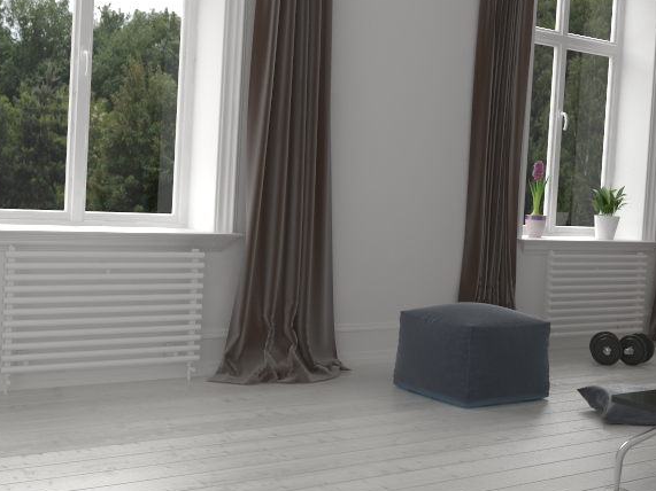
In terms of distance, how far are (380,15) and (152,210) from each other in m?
1.55

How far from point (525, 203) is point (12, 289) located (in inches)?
134

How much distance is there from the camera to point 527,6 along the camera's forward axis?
5749 mm

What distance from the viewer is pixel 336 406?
14.2ft

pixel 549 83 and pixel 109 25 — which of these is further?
pixel 549 83

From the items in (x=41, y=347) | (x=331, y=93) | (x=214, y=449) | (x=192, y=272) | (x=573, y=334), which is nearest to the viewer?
(x=214, y=449)

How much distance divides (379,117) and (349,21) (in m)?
0.52

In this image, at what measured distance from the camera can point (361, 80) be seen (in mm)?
5260

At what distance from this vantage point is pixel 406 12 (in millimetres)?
5382

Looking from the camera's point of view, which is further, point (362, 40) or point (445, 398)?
point (362, 40)

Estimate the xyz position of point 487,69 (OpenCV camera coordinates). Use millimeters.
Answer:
(891, -985, 5626)

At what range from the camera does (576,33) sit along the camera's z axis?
6607 mm

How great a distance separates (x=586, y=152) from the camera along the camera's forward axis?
22.1ft

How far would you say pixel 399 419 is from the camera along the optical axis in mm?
4157

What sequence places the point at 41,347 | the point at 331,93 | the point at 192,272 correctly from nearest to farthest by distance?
the point at 41,347, the point at 192,272, the point at 331,93

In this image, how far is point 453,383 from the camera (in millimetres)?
4418

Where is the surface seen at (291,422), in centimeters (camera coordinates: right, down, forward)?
(-14, 69, 402)

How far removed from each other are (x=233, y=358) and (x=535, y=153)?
8.81 ft

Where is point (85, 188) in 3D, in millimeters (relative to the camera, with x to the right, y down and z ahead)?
(-1129, -267, 4864)

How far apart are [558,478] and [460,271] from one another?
8.01ft

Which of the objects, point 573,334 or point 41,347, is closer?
point 41,347

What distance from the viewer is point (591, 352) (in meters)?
5.71

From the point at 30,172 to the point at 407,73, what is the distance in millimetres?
1987
